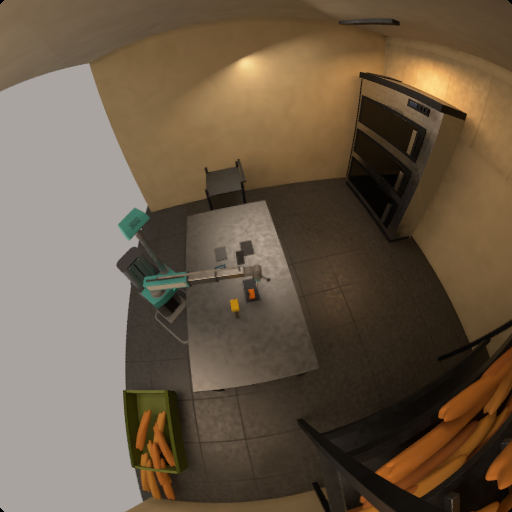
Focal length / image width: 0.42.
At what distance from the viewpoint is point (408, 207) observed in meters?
2.356

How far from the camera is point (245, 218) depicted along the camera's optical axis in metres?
2.357

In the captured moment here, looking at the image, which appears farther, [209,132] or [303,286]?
[209,132]

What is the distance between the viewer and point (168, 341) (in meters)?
2.347

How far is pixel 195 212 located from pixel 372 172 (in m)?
3.083

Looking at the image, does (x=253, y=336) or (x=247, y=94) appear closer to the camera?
(x=253, y=336)

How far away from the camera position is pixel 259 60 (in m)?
2.115

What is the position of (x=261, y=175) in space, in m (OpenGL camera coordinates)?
(0.100, 1.460, -3.739)

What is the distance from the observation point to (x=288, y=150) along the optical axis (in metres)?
3.408

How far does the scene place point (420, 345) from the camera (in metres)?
1.988

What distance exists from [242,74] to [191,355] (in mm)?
3394

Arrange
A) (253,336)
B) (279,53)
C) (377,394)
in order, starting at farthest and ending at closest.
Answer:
(279,53) → (377,394) → (253,336)

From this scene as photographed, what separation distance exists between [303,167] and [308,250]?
1.742m

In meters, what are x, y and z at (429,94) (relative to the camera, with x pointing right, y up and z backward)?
(2.181, 2.031, -1.533)

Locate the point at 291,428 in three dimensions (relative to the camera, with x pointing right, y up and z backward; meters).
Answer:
(0.360, -1.748, -1.685)

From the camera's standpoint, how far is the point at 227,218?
2381 mm

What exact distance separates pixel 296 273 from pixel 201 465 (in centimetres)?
261.7

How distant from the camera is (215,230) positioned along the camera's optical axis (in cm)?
228.5

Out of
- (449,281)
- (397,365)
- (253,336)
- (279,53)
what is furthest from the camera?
(449,281)

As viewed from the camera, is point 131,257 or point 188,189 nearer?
point 131,257

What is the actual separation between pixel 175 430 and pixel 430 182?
13.422ft

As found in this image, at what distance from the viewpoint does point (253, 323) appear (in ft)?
5.409

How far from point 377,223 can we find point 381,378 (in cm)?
238.9
